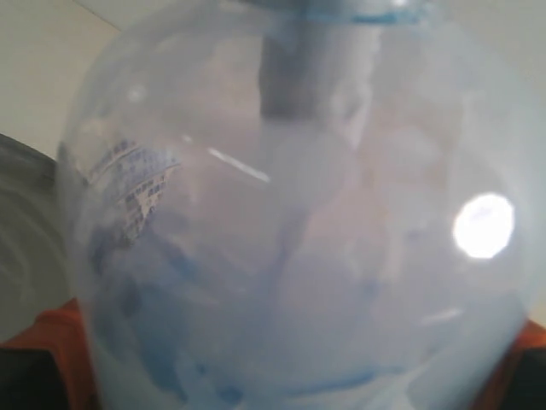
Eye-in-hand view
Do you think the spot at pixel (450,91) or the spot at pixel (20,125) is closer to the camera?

the spot at pixel (20,125)

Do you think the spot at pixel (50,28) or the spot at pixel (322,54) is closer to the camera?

the spot at pixel (322,54)

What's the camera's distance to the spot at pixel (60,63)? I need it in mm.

408 millimeters

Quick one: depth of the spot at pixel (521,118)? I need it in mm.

406 millimeters

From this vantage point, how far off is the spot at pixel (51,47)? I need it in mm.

424 millimeters

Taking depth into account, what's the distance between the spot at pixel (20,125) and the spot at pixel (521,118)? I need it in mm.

434 millimeters

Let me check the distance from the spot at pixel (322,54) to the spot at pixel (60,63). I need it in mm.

249 millimeters

